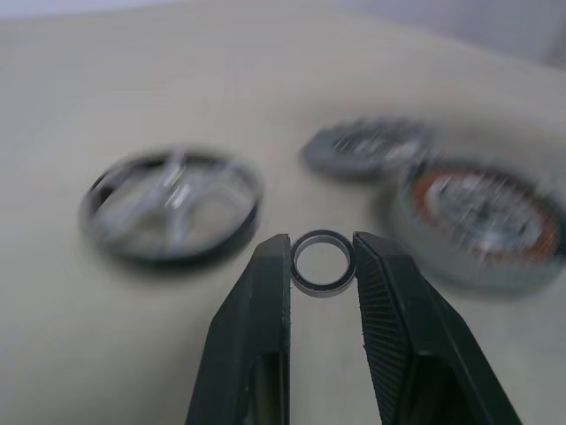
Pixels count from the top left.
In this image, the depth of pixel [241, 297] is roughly 6.9 cm.
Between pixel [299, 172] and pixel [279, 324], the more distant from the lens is pixel [299, 172].
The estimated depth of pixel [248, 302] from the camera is 6.8 cm.
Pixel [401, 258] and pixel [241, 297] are 3.6 cm apart.
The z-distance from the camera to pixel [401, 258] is 7.7 cm.
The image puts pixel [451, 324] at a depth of 6.3 cm.
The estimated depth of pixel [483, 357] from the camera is 6.0 cm.
